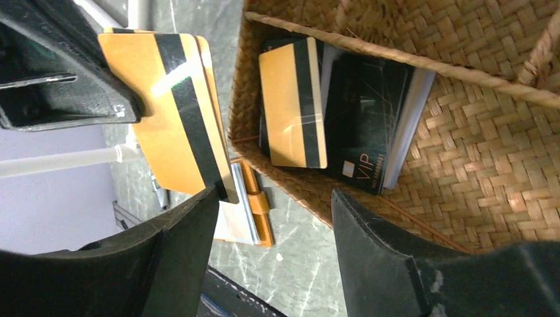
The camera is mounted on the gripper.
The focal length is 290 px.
the brown woven divided tray at x=473, y=199 L-R distance from jaws - right 5 in
